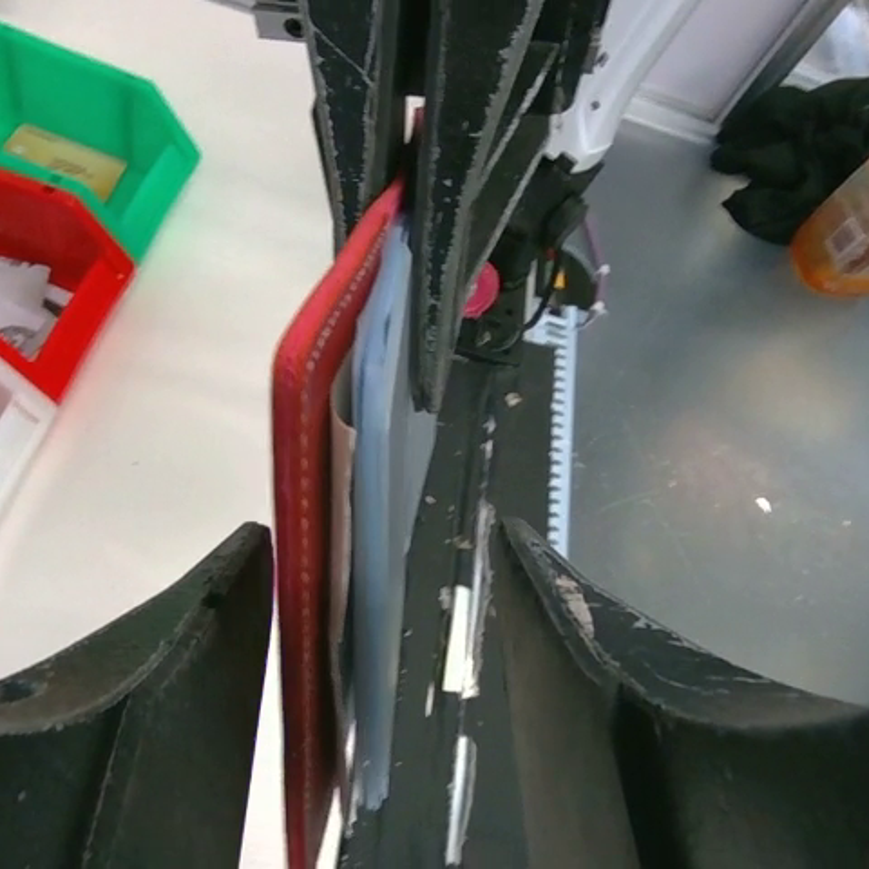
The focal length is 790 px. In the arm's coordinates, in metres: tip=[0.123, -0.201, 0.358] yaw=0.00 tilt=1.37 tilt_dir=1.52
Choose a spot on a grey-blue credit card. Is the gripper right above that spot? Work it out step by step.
Grey-blue credit card: at (373, 455)
Spot straight below the gripper: (253, 746)
Offset right in the image ≈ -0.010 m, after correcting for the viewing angle (in raw pixels, the point is right of the landing spot)
Offset up in the image ≈ -0.002 m
Image right, in the arm's axes = (cos(yaw), sin(yaw)) = (cos(0.00), sin(0.00)) = (1.000, 0.000)
Image up, in the arm's axes = (-sin(yaw), cos(yaw)) = (0.000, 1.000)
Move = offset right × image right + offset up × image up = -0.010 × (1.000, 0.000) + (-0.002) × (0.000, 1.000) = (-0.010, -0.002) m
New position = tip + move = (0.123, -0.201) + (-0.010, -0.002) = (0.113, -0.203) m
Distance to move = √((-0.010)² + (-0.002)²) = 0.010 m
Lined up (within 0.02 m)? 0.010 < 0.02, so yes
